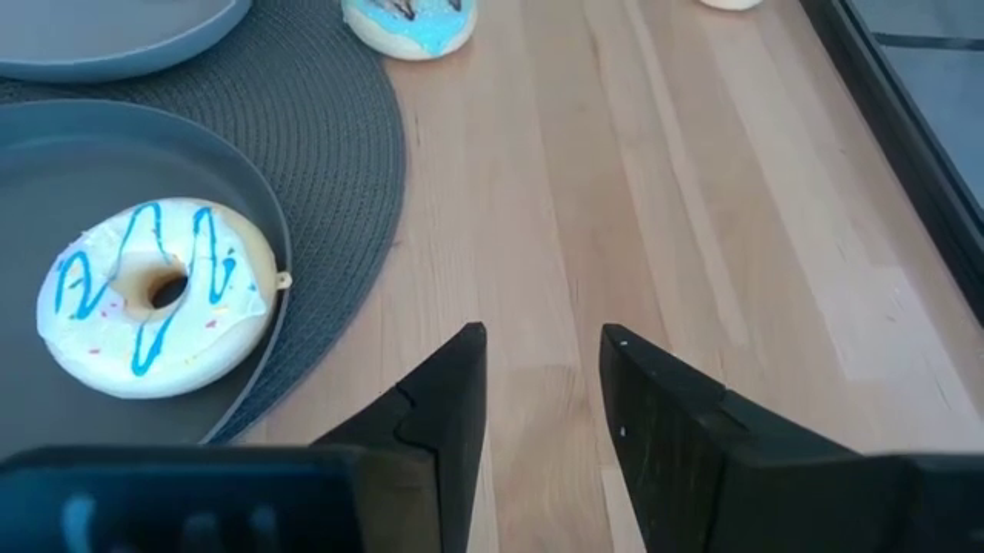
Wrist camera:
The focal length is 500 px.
(1) If I nudge the white-iced donut seen at column 415, row 29 closer to the cream donut seen at column 145, row 352, which way does it travel in the photo, right or left?
Solution: Left.
(2) If you numbered the cream donut seen at column 145, row 352 and the white-iced donut seen at column 415, row 29 from right to left, which would get number 1: the cream donut seen at column 145, row 352 or the white-iced donut seen at column 415, row 29?
Solution: The white-iced donut.
(3) If a lamp at the camera lit two equally pale objects, which would get more light, the cream donut seen at column 145, row 352 or the white-iced donut seen at column 415, row 29?
Solution: The cream donut.
(4) If you spun the picture half a turn, which of the white-iced donut seen at column 415, row 29 or the cream donut seen at column 145, row 352 would sit lower in the frame?
Solution: The white-iced donut.
(5) Suppose the white-iced donut seen at column 415, row 29 and the cream donut seen at column 145, row 352 were aligned directly in front of the lens, one behind the other. Which would hide the other, the white-iced donut seen at column 415, row 29 or the cream donut seen at column 145, row 352?
Solution: The cream donut.
